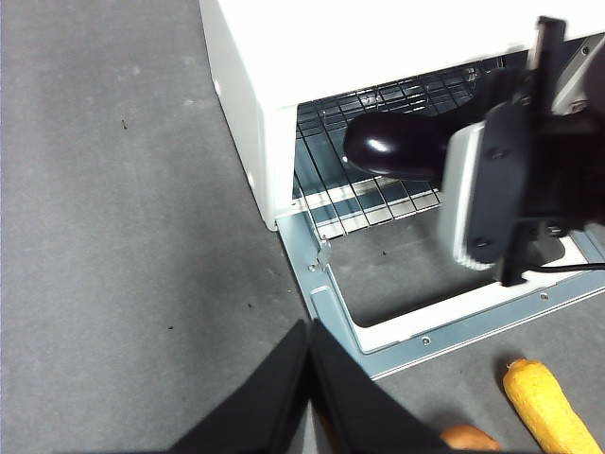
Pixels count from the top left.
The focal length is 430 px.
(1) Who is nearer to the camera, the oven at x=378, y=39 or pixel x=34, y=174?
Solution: The oven at x=378, y=39 is closer to the camera.
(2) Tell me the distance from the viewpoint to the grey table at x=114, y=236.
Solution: Around 17.2 inches.
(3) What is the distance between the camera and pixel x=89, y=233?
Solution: Roughly 17.2 inches.
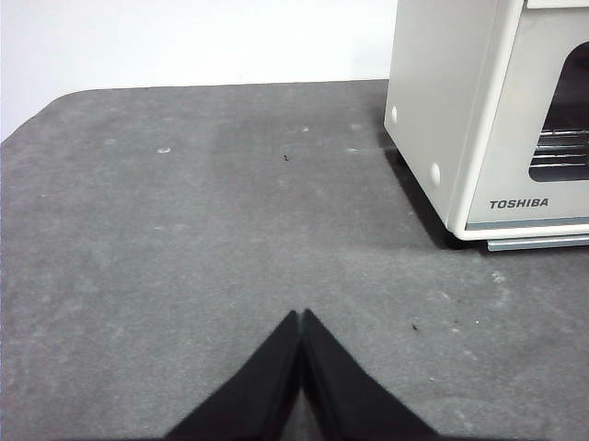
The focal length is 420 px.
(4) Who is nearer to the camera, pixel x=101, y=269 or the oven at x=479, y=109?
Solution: The oven at x=479, y=109 is closer to the camera.
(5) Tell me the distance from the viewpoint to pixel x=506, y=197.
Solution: Around 11.4 inches.
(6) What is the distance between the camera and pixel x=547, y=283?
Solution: Roughly 11.7 inches.
